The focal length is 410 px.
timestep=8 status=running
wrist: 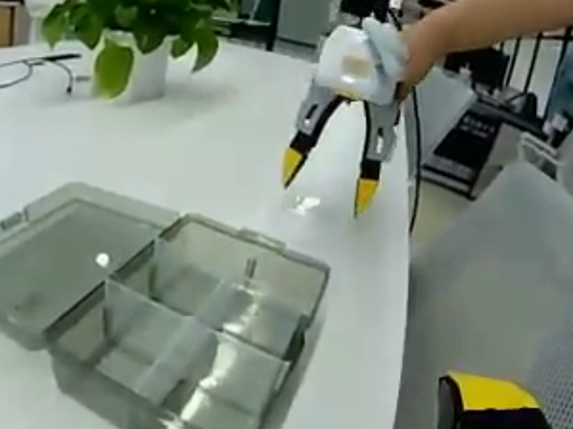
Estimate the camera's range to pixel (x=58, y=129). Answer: 48.5 centimetres
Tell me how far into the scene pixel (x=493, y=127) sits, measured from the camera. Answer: 258.7 centimetres
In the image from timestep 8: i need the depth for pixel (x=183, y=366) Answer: 22.7 centimetres
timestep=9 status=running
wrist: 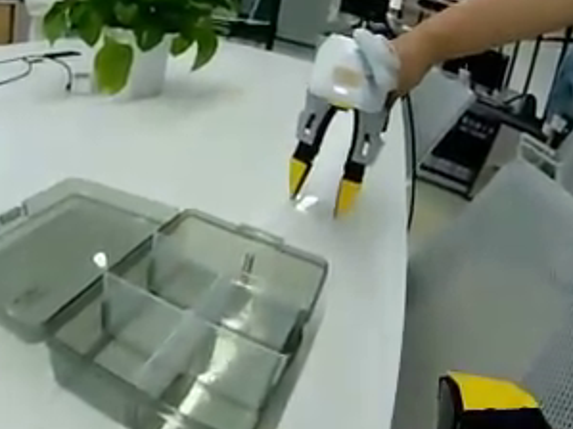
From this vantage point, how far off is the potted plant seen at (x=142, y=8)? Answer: 57.1 centimetres
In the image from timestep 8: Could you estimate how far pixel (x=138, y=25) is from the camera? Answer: 57.7 centimetres
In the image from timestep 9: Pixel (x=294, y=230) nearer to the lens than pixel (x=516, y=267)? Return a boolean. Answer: false
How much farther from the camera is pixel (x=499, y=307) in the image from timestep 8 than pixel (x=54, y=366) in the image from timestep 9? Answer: 8.7 centimetres
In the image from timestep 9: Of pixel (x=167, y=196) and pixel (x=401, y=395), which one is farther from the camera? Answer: pixel (x=167, y=196)
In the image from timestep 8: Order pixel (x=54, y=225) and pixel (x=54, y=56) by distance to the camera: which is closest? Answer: pixel (x=54, y=225)
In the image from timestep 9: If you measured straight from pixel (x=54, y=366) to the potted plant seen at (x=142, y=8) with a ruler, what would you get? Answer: 58.7 centimetres
